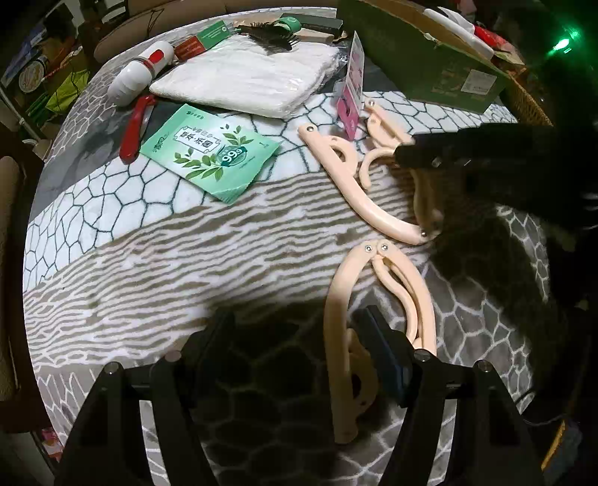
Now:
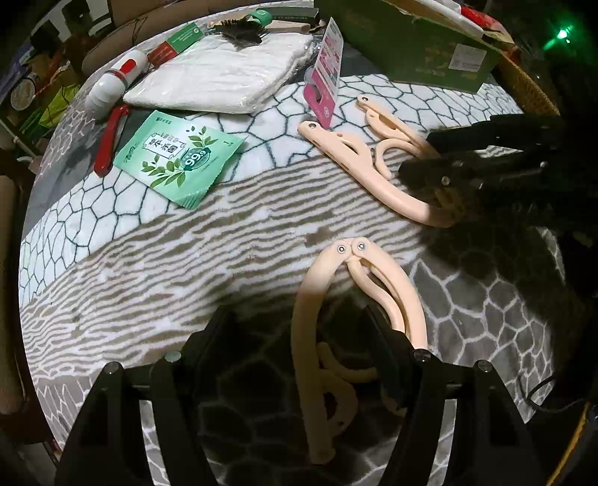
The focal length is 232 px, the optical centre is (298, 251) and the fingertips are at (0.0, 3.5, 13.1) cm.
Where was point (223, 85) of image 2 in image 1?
[256, 87]
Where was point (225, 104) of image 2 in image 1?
[260, 107]
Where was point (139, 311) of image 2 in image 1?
[170, 298]
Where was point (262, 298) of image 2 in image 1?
[297, 289]
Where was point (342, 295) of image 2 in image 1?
[366, 289]
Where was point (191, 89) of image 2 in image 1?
[224, 87]
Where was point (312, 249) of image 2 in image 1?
[342, 247]
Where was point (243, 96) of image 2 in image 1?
[280, 101]
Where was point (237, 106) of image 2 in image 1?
[273, 111]
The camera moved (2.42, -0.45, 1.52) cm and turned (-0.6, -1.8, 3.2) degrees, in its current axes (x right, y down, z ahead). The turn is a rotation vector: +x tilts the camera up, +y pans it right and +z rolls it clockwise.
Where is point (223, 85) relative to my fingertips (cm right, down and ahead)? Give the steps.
Same point in image 1: (256, 87)
Lens distortion: too large to triangulate
Estimated depth ≈ 14.9 cm
Right of the camera ≈ -6.3 cm
Down from the camera ≈ -13.8 cm
Offset = (right, down, depth) − fingertips = (-6.3, -13.8, 14.9) − (0.0, 3.5, 13.1) = (-6.3, -17.3, 1.8) cm
Is that point where the fingertips would close? no
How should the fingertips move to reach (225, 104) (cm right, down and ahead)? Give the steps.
Same point in image 1: (260, 107)
Lens distortion: too large to triangulate
Estimated depth ≈ 14.5 cm
Right of the camera ≈ -5.6 cm
Down from the camera ≈ -11.2 cm
Offset = (right, down, depth) − fingertips = (-5.6, -11.2, 14.5) − (0.0, 3.5, 13.1) = (-5.6, -14.7, 1.4) cm
Is that point where the fingertips would close? no
